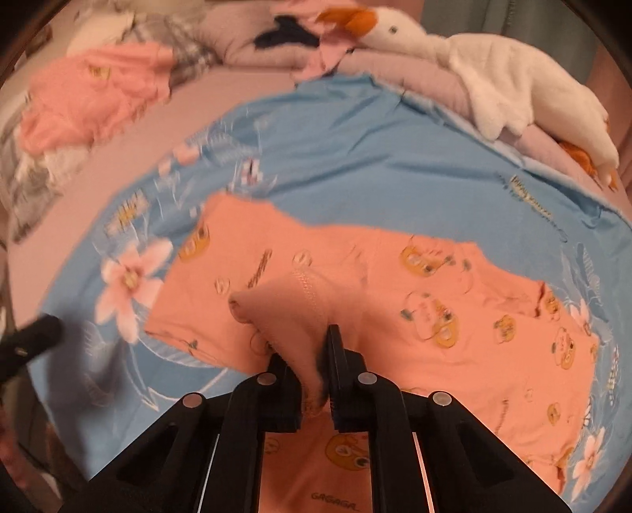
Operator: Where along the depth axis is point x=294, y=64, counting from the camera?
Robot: 42.8 cm
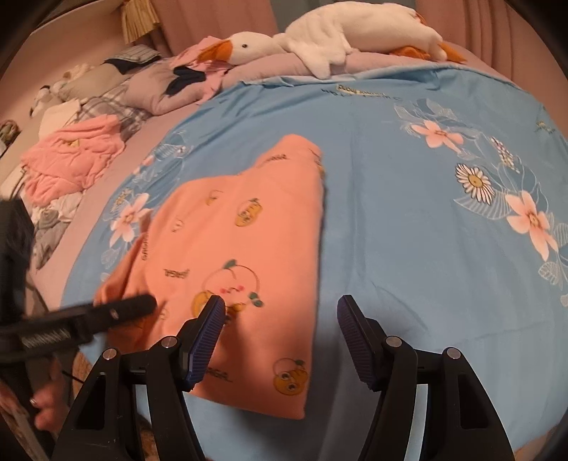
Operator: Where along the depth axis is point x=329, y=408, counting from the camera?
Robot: 11.3 cm
